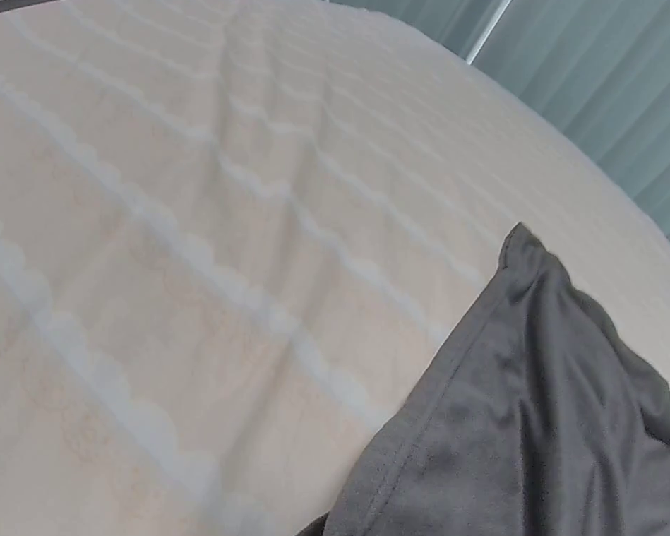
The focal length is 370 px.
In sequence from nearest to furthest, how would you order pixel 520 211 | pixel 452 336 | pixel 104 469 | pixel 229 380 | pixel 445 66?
pixel 104 469
pixel 229 380
pixel 452 336
pixel 520 211
pixel 445 66

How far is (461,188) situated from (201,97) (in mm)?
253

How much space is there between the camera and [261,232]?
8.38 inches

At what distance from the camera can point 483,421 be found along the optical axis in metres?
0.170

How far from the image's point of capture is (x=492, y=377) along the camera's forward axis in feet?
0.639

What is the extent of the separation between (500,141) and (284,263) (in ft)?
1.725

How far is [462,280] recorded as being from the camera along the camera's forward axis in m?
0.261

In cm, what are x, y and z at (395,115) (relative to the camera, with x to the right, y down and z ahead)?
(7.1, -18.4, 44.0)

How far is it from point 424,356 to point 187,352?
0.125 metres

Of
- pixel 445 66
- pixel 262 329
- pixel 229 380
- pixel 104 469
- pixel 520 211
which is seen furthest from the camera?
pixel 445 66

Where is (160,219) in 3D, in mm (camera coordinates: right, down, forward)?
(-94, -29, 193)

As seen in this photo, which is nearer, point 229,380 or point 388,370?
point 229,380

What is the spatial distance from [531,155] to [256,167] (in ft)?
1.849

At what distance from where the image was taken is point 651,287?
1.707 ft

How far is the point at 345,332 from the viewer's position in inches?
7.32

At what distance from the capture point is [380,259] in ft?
0.779

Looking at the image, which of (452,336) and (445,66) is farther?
(445,66)

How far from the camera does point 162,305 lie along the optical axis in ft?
0.520

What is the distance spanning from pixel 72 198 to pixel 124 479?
156 mm

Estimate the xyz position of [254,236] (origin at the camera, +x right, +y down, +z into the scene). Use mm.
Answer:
(-45, -19, 208)

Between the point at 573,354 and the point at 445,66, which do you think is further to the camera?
the point at 445,66

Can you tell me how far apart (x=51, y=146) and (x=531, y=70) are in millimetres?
1608

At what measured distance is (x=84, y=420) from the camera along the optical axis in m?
0.112
